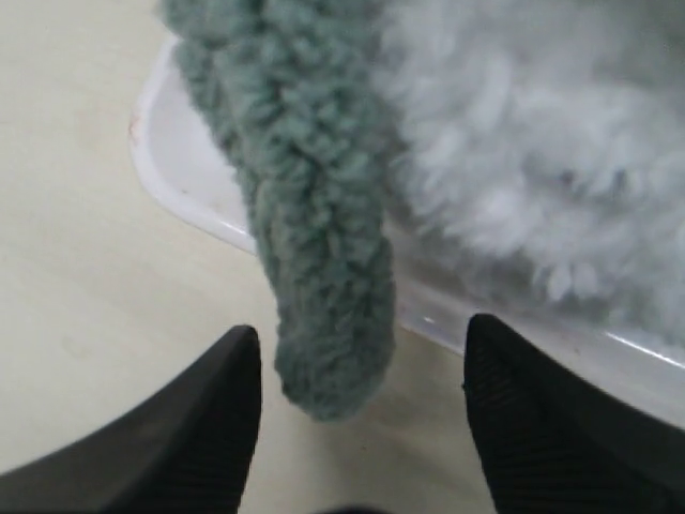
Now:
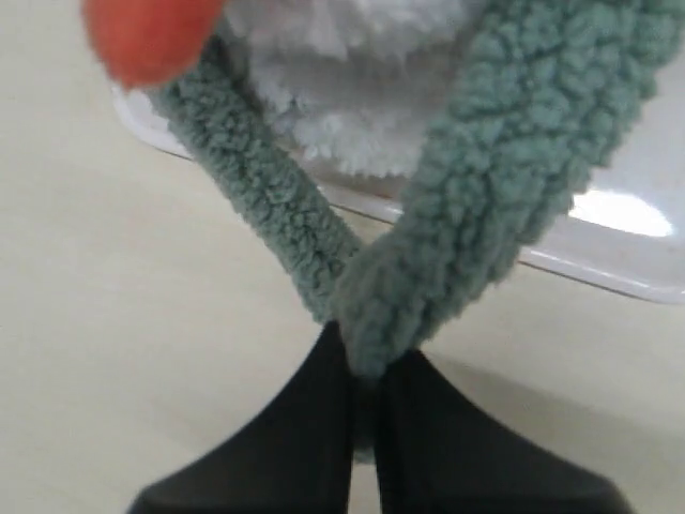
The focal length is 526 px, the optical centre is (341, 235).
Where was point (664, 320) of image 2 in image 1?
out of view
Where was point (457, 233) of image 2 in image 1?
moved
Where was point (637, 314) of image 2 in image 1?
out of view
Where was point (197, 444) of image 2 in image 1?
out of view
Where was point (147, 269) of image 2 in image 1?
[153, 377]
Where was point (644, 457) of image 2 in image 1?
out of view
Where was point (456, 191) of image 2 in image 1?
moved
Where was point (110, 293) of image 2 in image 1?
[93, 405]
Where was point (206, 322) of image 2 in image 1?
hidden
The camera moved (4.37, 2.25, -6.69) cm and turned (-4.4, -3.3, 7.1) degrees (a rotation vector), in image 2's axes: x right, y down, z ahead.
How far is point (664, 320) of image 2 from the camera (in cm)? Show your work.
In image 1: out of view, so can't triangulate
Depth ≈ 17.8 cm
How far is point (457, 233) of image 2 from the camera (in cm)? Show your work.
In image 1: it moved, so can't triangulate
Depth ≈ 9.3 cm
